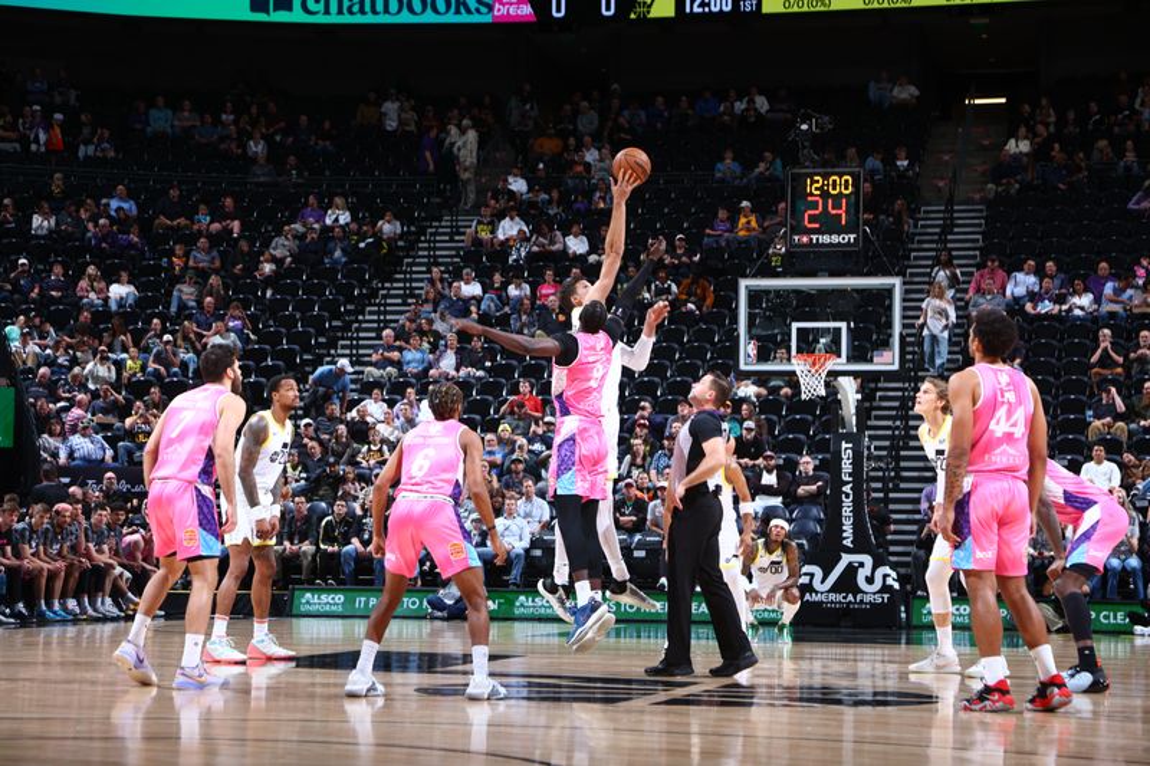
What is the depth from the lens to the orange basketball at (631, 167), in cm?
1064.1
